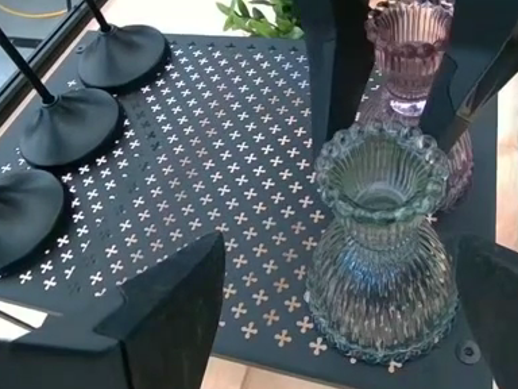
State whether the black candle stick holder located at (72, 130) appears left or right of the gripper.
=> left
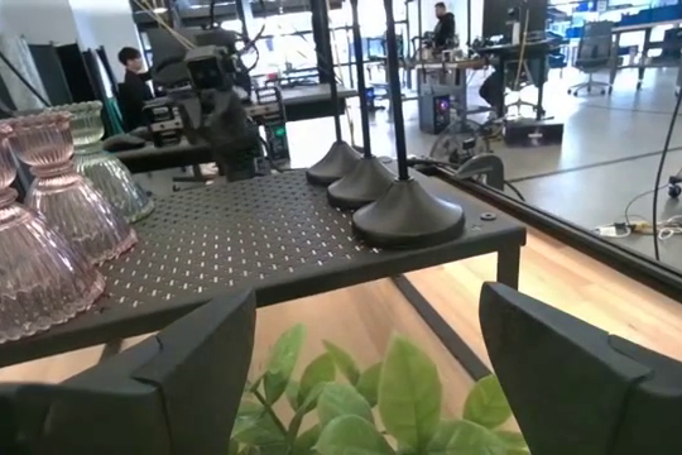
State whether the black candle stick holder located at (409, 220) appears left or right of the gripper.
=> right
